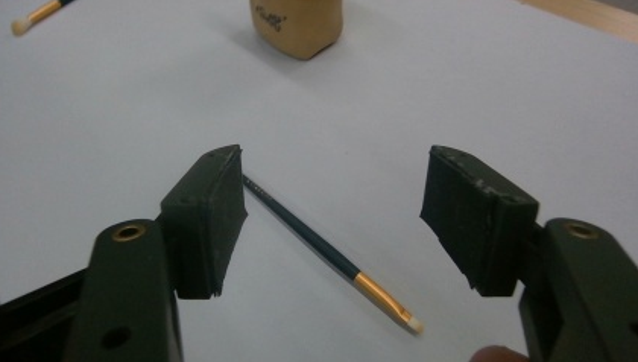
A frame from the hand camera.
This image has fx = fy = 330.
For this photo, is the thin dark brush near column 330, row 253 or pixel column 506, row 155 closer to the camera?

the thin dark brush near column 330, row 253

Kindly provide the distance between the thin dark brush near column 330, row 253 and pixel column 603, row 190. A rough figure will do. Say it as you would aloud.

nineteen centimetres

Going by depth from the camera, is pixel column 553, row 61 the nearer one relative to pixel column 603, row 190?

no

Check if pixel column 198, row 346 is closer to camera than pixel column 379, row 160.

yes

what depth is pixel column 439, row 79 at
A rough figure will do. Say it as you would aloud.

twenty-eight centimetres

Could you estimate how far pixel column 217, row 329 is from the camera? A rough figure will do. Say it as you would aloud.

seventeen centimetres

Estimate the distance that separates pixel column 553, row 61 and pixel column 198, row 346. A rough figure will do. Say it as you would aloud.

thirty-five centimetres

